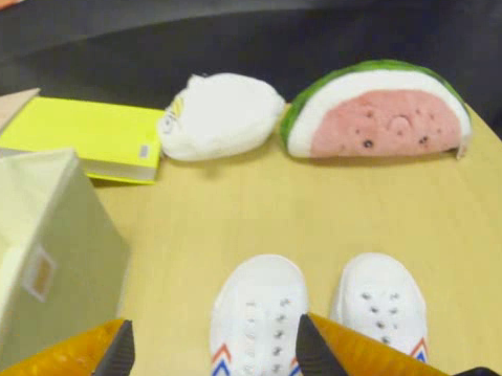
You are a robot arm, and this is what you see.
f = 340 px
Check this for me: is the white plush toy wider than 14 cm?
[1] No
[2] Yes
=> [2] Yes
The white shoe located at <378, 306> is the destination. Which way should the cream fabric storage box located at <1, 274> be pushed: left or right?
[1] right
[2] left
=> [1] right
To get the cream fabric storage box located at <1, 274> over to the white shoe, would it have to move closer to the camera or farther from the camera?
[1] farther
[2] closer
=> [2] closer
If the robot picked up the white shoe, would it need to carry it left or right to reach the white plush toy?
[1] right
[2] left
=> [2] left
When the white plush toy is moved to the yellow book, does it go right or left in the photo?
[1] right
[2] left
=> [2] left
